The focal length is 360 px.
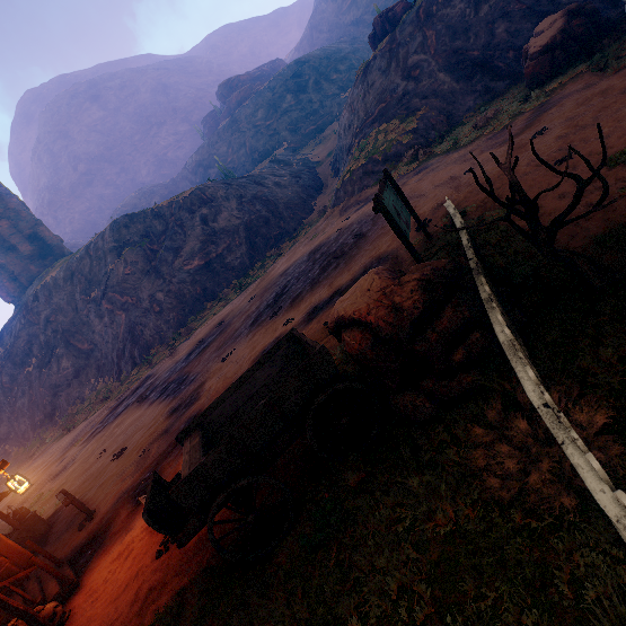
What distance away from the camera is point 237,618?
449 cm

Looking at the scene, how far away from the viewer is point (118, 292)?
35978 millimetres

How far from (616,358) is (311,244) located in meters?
20.7

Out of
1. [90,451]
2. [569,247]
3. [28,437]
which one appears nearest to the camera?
[569,247]

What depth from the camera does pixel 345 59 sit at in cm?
5956

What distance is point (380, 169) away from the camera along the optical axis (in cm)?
2368

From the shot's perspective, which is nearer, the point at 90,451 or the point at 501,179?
the point at 501,179

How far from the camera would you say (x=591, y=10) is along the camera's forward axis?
14.8 meters

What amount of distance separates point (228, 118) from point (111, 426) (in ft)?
204

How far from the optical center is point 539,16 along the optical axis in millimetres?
20445

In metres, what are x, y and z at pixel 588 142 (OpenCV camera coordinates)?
(6.61, -4.10, 8.31)

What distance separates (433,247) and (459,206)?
96.6 inches

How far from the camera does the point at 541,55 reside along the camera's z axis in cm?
1513

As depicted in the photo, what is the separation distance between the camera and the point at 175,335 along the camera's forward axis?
30.8 m

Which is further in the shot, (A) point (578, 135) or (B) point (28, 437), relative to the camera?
(B) point (28, 437)

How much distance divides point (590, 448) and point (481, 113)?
74.5 feet

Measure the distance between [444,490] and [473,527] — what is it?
44cm

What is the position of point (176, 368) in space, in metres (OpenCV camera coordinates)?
(-7.58, 3.03, 20.55)

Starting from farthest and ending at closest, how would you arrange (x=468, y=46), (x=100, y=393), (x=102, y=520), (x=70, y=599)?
(x=100, y=393), (x=468, y=46), (x=102, y=520), (x=70, y=599)

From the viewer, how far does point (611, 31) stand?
48.6 feet

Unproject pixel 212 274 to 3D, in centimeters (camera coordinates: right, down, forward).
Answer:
(-906, -358, 3305)

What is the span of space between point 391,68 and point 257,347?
26.6 metres
